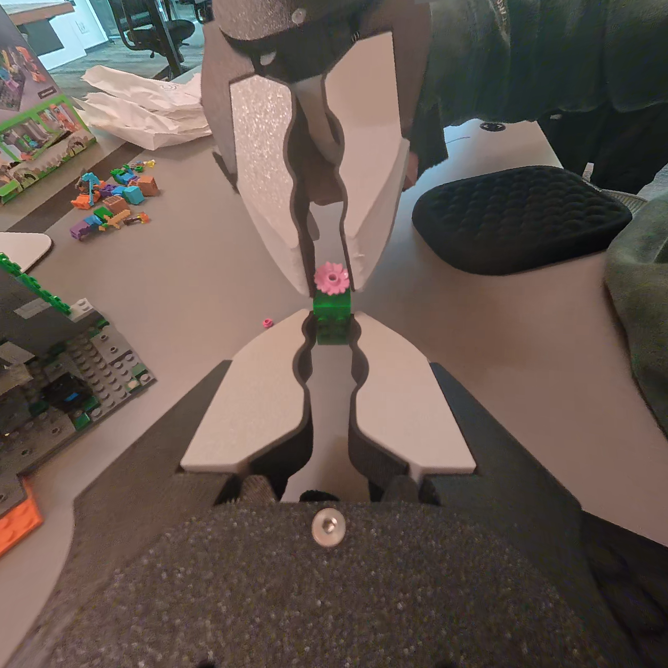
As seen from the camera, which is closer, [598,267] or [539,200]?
[598,267]

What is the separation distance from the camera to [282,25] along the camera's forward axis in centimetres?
10.8

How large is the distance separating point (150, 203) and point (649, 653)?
19.00 inches

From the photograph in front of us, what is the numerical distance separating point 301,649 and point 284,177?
12.6 cm

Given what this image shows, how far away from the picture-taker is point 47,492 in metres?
0.16

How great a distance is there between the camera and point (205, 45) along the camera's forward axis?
0.12m

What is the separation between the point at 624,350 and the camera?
0.19 metres

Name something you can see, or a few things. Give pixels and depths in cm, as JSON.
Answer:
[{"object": "set box", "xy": [32, 119], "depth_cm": 36.7}, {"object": "lego build", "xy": [54, 390], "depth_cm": 17.0}]

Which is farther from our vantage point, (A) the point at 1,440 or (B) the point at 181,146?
(B) the point at 181,146

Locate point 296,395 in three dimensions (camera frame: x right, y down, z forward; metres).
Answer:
(-0.011, 0.018, 0.080)

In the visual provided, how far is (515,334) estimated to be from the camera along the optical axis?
0.20 metres

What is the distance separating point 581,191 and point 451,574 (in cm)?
35.7

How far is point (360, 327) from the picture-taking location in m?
0.11

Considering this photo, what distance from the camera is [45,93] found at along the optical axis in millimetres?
379

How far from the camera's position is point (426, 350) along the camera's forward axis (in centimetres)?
19.9

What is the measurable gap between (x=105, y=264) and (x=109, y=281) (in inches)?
1.09

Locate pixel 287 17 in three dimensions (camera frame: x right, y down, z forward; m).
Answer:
(-0.018, -0.121, 0.108)

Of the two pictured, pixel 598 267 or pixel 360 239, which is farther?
pixel 598 267
